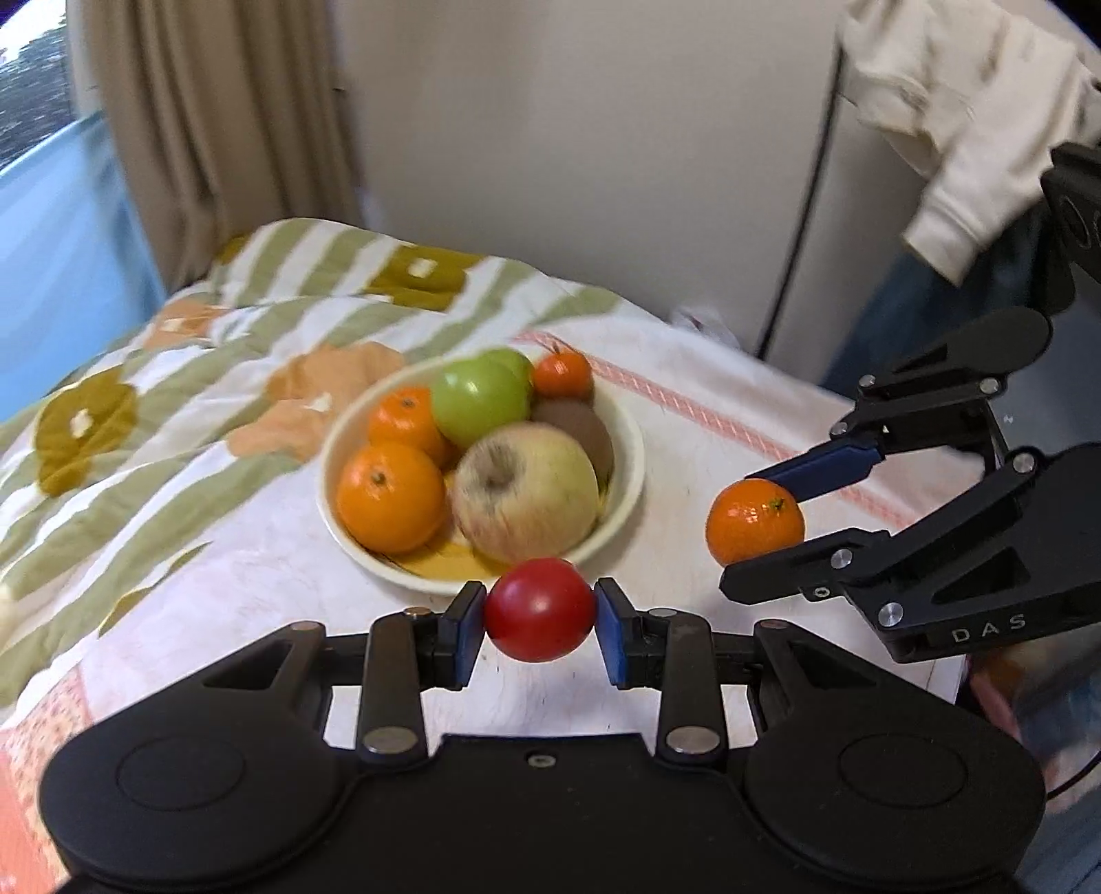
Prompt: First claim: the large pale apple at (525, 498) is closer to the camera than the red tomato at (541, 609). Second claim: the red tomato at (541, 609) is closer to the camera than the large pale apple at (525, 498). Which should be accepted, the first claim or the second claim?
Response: the second claim

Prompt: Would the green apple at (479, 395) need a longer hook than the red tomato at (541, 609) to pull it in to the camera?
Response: yes

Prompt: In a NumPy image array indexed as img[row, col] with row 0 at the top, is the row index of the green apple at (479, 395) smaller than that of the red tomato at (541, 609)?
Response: yes

